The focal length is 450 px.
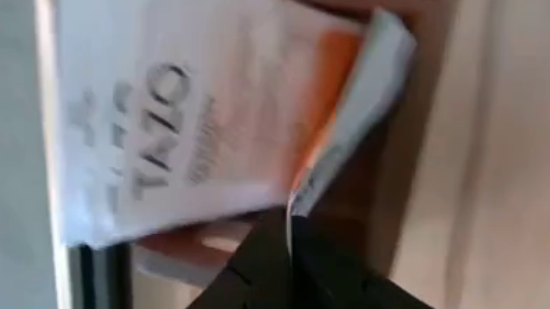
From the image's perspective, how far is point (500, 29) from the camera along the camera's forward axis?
154 millimetres

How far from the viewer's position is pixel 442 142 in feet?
0.55

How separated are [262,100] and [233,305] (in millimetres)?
71

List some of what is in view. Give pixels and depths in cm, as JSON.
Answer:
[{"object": "white-and-orange tea sachet", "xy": [217, 109], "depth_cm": 11.9}]

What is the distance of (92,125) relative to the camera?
4.23 inches

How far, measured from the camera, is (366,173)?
173 mm

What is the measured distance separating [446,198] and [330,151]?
0.209ft

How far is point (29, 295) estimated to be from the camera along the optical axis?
1.32m

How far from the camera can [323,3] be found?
0.14m

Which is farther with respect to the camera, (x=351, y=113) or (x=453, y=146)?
(x=453, y=146)

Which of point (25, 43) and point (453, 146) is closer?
point (453, 146)

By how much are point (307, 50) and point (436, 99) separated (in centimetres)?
6.1

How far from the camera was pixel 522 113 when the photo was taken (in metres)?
0.16

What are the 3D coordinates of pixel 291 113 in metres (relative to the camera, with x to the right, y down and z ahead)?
(0.005, -0.012, 0.130)

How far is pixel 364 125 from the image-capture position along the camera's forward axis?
5.34 inches

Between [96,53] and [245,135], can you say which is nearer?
[96,53]

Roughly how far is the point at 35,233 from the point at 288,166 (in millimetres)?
1338

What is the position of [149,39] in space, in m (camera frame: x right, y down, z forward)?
(-0.030, -0.027, 0.105)
